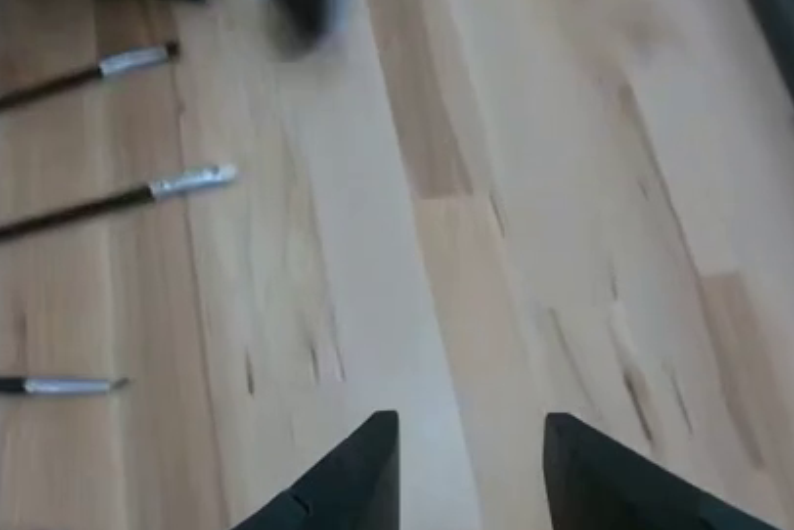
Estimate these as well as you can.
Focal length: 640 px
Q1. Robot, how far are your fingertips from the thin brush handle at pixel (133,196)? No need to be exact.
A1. 8 in

